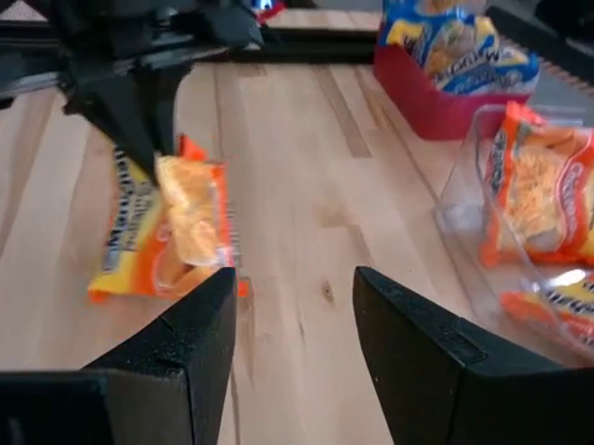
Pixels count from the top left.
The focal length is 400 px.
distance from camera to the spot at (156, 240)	0.284 m
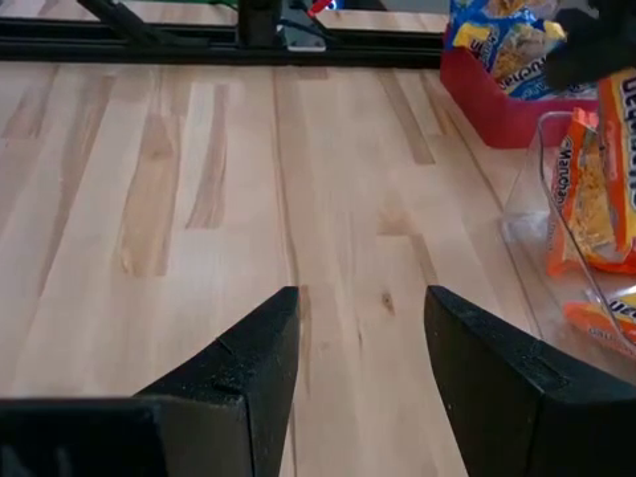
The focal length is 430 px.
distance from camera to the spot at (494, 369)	0.070 m
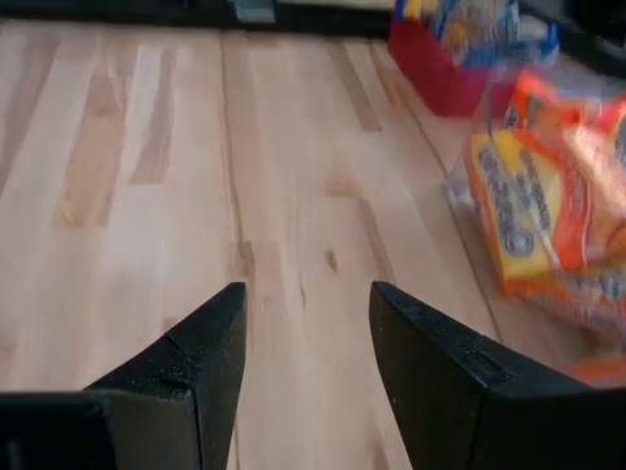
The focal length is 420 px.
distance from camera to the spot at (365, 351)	0.293 m
